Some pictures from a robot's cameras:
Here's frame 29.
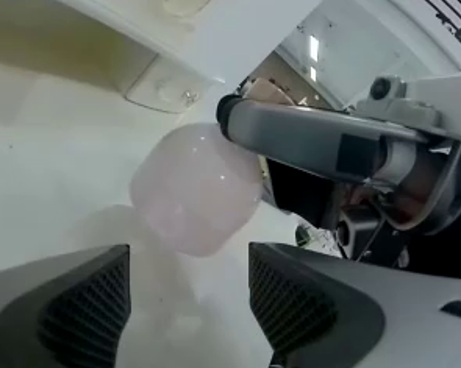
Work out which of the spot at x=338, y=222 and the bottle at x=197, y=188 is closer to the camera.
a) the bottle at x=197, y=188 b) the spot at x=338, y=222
a
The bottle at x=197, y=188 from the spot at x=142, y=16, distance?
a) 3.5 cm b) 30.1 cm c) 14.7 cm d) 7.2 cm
b
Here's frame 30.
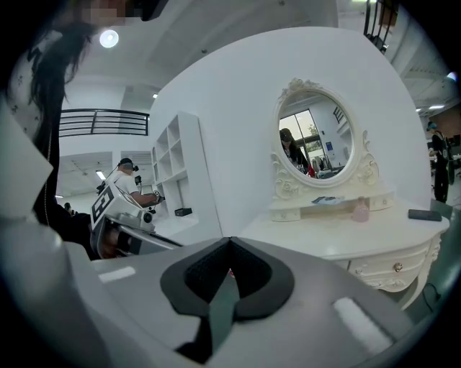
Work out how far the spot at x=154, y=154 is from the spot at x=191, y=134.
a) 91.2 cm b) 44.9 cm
a
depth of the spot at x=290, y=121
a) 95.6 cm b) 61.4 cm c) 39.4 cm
b
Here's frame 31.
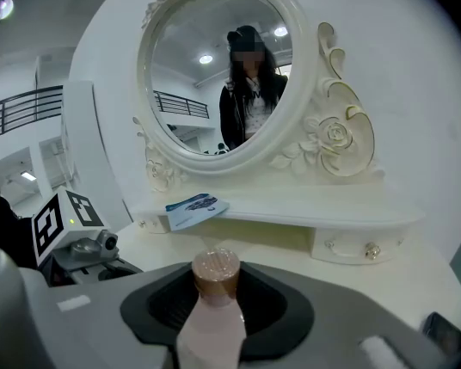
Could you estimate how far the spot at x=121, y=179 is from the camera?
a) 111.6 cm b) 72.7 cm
b
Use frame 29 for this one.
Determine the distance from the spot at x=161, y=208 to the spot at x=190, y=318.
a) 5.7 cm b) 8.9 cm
b
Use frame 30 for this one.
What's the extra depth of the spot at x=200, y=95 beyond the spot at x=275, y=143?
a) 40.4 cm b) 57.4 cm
a
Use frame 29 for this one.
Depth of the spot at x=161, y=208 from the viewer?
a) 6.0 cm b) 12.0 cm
b
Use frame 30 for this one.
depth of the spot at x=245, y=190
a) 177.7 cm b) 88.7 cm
b
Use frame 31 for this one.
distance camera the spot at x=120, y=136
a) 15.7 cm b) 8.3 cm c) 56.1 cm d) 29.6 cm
c
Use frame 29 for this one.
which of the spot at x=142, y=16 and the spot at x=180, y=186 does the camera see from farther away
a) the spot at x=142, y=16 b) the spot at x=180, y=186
a
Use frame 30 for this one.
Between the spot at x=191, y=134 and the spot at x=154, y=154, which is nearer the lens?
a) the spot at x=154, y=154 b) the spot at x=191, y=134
b
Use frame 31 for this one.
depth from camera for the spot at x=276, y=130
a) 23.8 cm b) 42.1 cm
a
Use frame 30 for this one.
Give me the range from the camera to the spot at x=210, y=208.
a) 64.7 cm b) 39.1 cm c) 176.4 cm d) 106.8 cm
d
